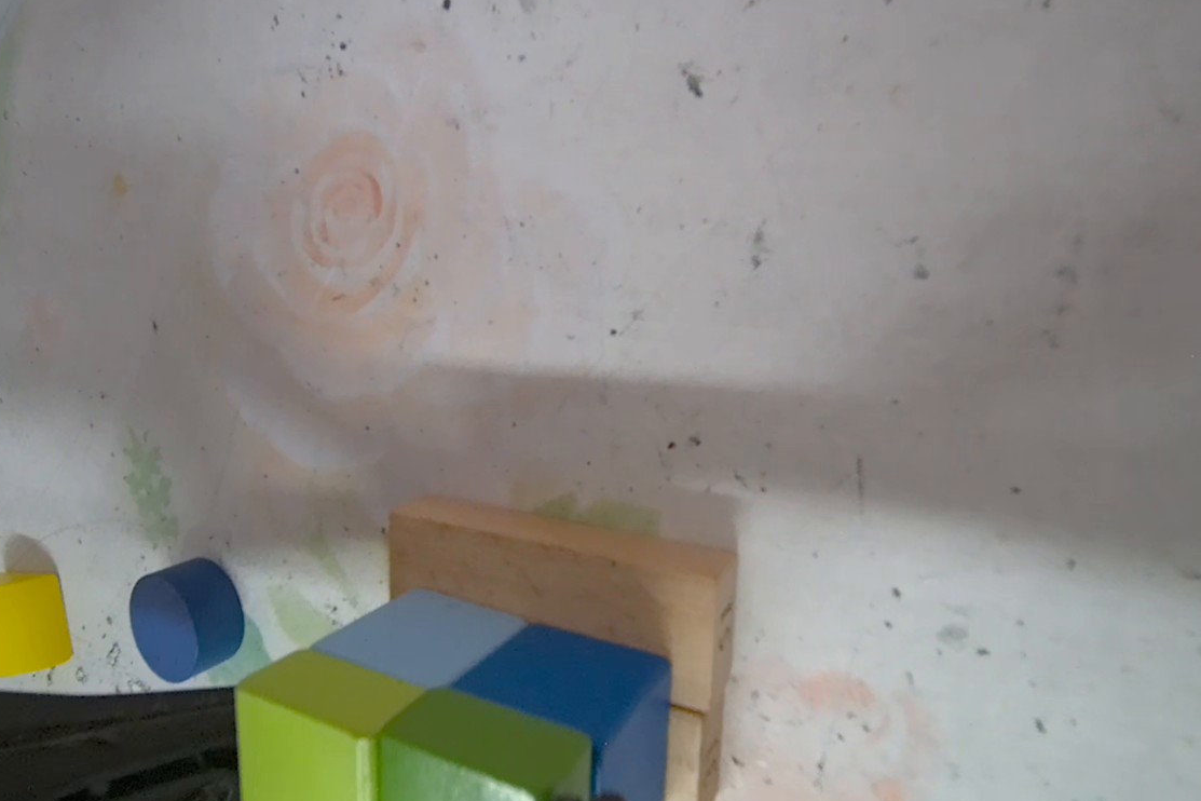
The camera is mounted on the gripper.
<question>Any idea how wide the blue cylinder located at (185, 611) is? Report lengths in mm.</question>
<answer>31 millimetres.</answer>
<question>Which of the lime green cube located at (321, 705) or the blue cylinder located at (185, 611) is the shorter distance from the camera?</question>
<answer>The lime green cube.</answer>
